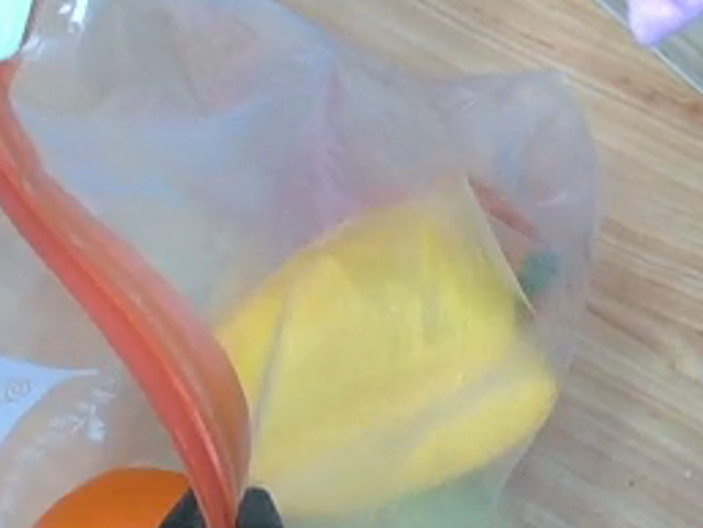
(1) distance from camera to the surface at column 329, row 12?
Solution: 0.430 m.
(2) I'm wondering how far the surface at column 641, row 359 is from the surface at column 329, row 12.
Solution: 0.180 m.
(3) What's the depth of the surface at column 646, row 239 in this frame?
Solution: 0.411 m.
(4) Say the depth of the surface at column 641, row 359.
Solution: 0.401 m.
